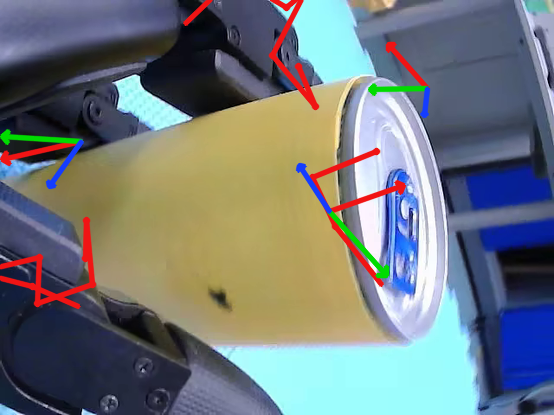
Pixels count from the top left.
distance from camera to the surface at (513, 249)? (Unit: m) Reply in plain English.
Looking through the camera, the surface at (513, 249) is about 3.23 meters away.
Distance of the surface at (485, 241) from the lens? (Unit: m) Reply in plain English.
The surface at (485, 241) sits 2.89 meters from the camera.
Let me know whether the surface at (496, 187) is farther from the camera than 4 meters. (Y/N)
N
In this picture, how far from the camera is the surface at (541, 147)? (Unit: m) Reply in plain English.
Measured from the camera, the surface at (541, 147) is 1.78 meters away.
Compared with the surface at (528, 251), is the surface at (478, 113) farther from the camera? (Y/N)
N
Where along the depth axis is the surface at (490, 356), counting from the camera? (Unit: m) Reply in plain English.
The camera is separated from the surface at (490, 356) by 3.08 meters.
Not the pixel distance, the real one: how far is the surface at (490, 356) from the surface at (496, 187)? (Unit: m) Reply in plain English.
Between the surface at (490, 356) and the surface at (496, 187), the distance is 1.10 meters.
